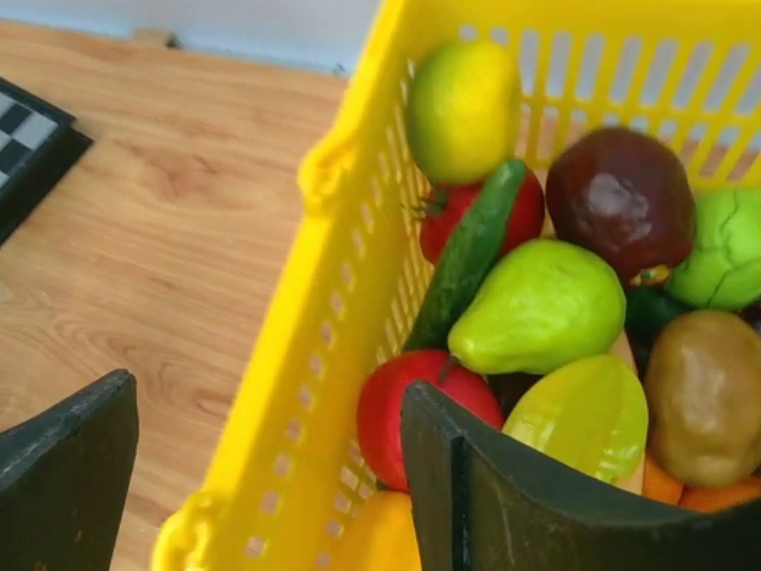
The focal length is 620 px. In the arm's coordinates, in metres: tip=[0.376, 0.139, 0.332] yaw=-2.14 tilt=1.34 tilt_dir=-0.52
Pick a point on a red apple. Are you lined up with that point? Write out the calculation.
Red apple: pixel (385, 413)
Going straight down, the gripper lands at: (360, 509)
Gap right in the picture ≈ 0.018 m
Gap up in the picture ≈ 0.041 m
Picture right, in the arm's axes = (cos(yaw), sin(yaw)) = (cos(-2.14), sin(-2.14)) = (-0.539, -0.842)
Picture up, in the arm's axes = (-sin(yaw), cos(yaw)) = (0.842, -0.539)
Move = gap right × picture right + gap up × picture up = 0.018 × (-0.539, -0.842) + 0.041 × (0.842, -0.539) = (0.025, -0.037) m
Target = tip + move = (0.376, 0.139) + (0.025, -0.037) = (0.401, 0.102) m
Distance to move = √(0.025² + (-0.037)²) = 0.045 m
Lined up (within 0.02 m)? 0.045 ≥ 0.02, so no
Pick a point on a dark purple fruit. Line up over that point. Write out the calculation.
Dark purple fruit: pixel (626, 185)
Going straight down, the gripper lands at: (360, 509)
Gap right in the picture ≈ 0.148 m
Gap up in the picture ≈ 0.144 m
Picture right, in the arm's axes = (cos(yaw), sin(yaw)) = (cos(-2.14), sin(-2.14)) = (-0.539, -0.842)
Picture up, in the arm's axes = (-sin(yaw), cos(yaw)) = (0.842, -0.539)
Move = gap right × picture right + gap up × picture up = 0.148 × (-0.539, -0.842) + 0.144 × (0.842, -0.539) = (0.041, -0.202) m
Target = tip + move = (0.376, 0.139) + (0.041, -0.202) = (0.417, -0.063) m
Distance to move = √(0.041² + (-0.202)²) = 0.206 m
Already lined up (within 0.02 m)? 0.206 ≥ 0.02, so no
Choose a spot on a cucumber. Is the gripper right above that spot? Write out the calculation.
Cucumber: pixel (473, 250)
Going straight down, the gripper lands at: (360, 509)
Gap right in the picture ≈ 0.070 m
Gap up in the picture ≈ 0.124 m
Picture right, in the arm's axes = (cos(yaw), sin(yaw)) = (cos(-2.14), sin(-2.14)) = (-0.539, -0.842)
Picture up, in the arm's axes = (-sin(yaw), cos(yaw)) = (0.842, -0.539)
Move = gap right × picture right + gap up × picture up = 0.070 × (-0.539, -0.842) + 0.124 × (0.842, -0.539) = (0.067, -0.126) m
Target = tip + move = (0.376, 0.139) + (0.067, -0.126) = (0.443, 0.013) m
Distance to move = √(0.067² + (-0.126)²) = 0.143 m
Lined up (within 0.02 m)? 0.143 ≥ 0.02, so no
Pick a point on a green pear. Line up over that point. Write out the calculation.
Green pear: pixel (542, 307)
Going straight down, the gripper lands at: (360, 509)
Gap right in the picture ≈ 0.097 m
Gap up in the picture ≈ 0.084 m
Picture right, in the arm's axes = (cos(yaw), sin(yaw)) = (cos(-2.14), sin(-2.14)) = (-0.539, -0.842)
Picture up, in the arm's axes = (-sin(yaw), cos(yaw)) = (0.842, -0.539)
Move = gap right × picture right + gap up × picture up = 0.097 × (-0.539, -0.842) + 0.084 × (0.842, -0.539) = (0.018, -0.127) m
Target = tip + move = (0.376, 0.139) + (0.018, -0.127) = (0.394, 0.012) m
Distance to move = √(0.018² + (-0.127)²) = 0.128 m
Already lined up (within 0.02 m)? 0.128 ≥ 0.02, so no
